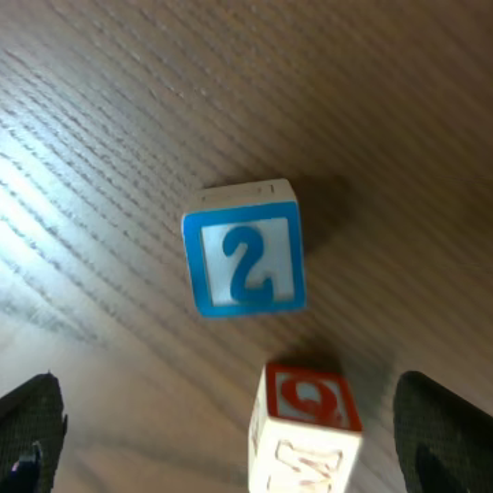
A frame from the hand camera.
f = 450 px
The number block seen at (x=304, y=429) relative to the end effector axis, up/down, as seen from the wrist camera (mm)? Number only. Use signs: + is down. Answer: 32
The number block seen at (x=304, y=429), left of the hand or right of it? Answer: right
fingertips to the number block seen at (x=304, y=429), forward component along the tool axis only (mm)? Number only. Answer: 24
